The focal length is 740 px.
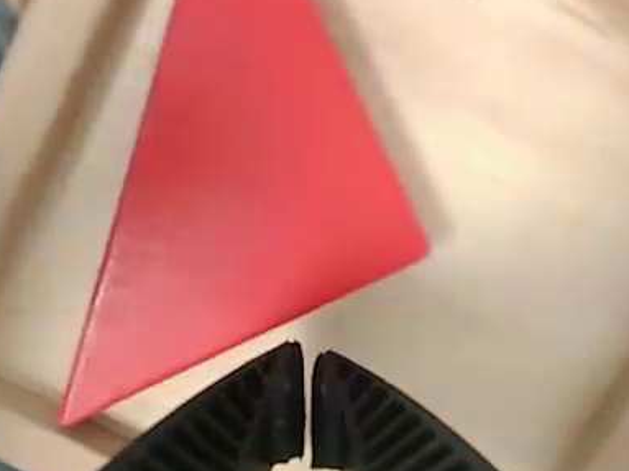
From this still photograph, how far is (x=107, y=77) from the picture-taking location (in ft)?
0.411

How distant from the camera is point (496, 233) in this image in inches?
4.88

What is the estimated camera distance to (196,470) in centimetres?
9.5

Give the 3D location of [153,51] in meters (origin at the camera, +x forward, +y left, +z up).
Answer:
(0.124, 0.026, 0.030)

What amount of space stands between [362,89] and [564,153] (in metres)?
0.035

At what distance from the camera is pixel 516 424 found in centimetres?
13.0

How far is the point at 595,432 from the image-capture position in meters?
0.128

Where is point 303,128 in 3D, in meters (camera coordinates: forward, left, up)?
(0.119, 0.002, 0.017)

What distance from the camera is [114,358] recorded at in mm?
129

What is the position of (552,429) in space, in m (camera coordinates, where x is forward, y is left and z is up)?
(0.129, -0.043, -0.035)

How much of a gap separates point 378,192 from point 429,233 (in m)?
0.012

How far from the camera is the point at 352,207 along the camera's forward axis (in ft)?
0.397

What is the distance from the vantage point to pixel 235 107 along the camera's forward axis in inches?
4.71

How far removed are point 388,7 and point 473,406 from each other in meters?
0.070

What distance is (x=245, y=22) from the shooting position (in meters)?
0.117

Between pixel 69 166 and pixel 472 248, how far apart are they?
0.227 ft

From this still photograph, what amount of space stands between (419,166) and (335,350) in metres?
0.035
